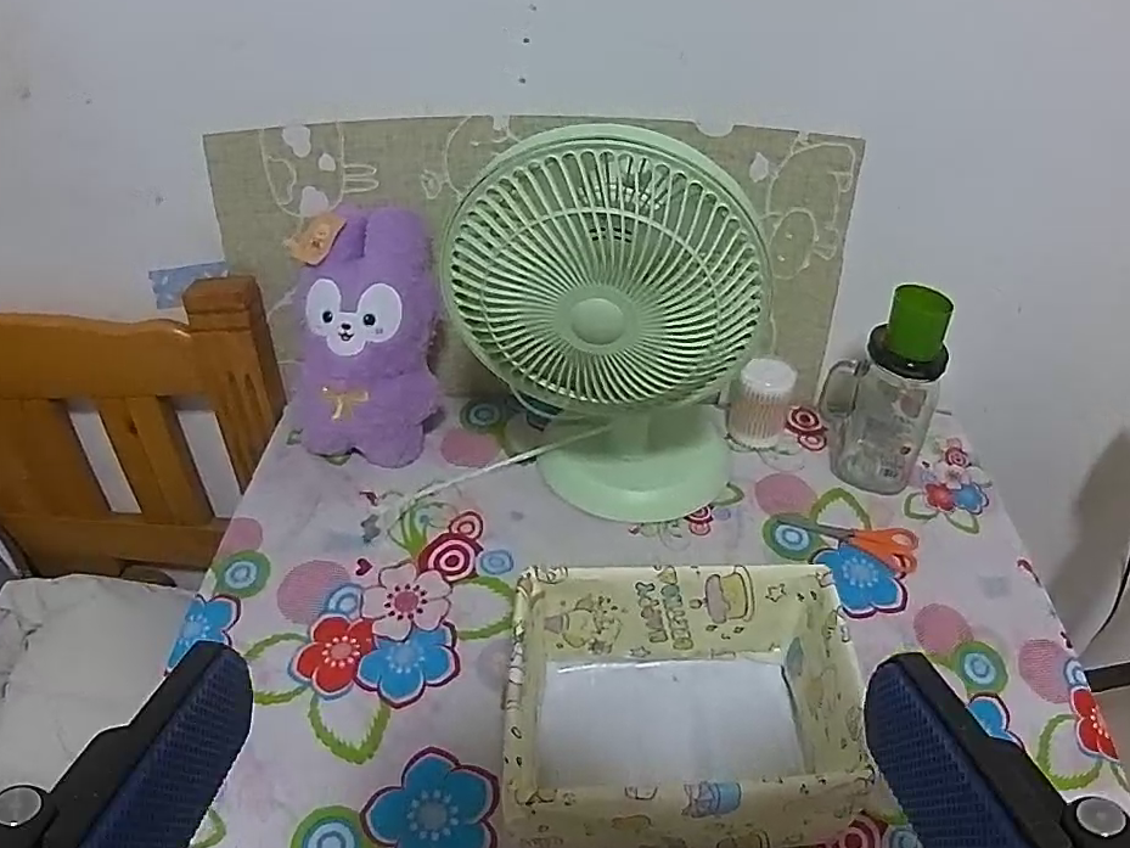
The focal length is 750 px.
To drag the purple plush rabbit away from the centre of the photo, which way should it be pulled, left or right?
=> left
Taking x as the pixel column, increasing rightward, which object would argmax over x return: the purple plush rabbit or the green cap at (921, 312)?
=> the green cap
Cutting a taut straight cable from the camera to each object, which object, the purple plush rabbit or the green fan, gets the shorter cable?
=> the green fan
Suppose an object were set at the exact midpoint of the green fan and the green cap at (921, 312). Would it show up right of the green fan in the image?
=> yes
